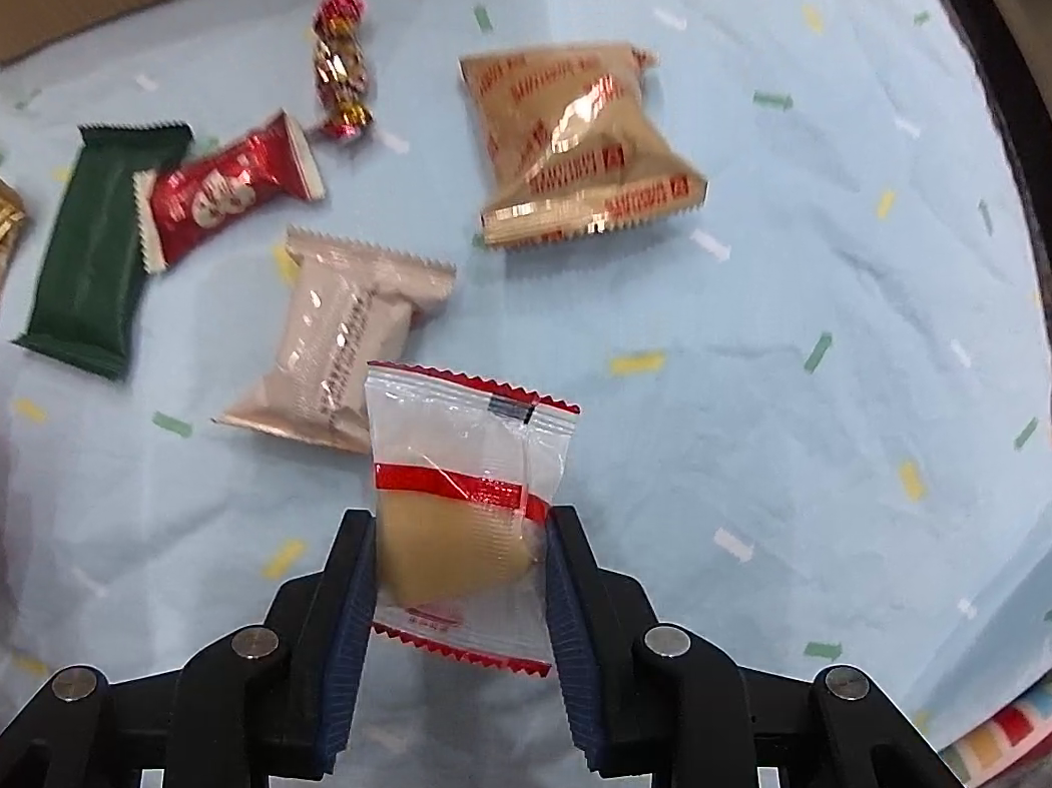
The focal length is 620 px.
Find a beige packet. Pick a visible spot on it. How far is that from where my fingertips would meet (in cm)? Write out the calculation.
Where the fingertips would meet: at (463, 529), depth ~ 12.9 cm
Beige packet: at (357, 299), depth ~ 17.4 cm
Ahead = object depth - fingertip depth = 17.4 - 12.9 = 4.5 cm
Right of the fingertips ~ -3.0 cm
Down from the fingertips ~ -5.3 cm
Straight-line distance = sqrt(ahead**2 + right**2 + down**2) = sqrt(4.5**2 + (-3.0)**2 + (-5.3)**2) = 7.6 cm
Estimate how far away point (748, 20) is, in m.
0.210
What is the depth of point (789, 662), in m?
0.166
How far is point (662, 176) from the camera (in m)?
0.178
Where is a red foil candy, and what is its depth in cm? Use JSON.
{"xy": [189, 200], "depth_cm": 19.3}
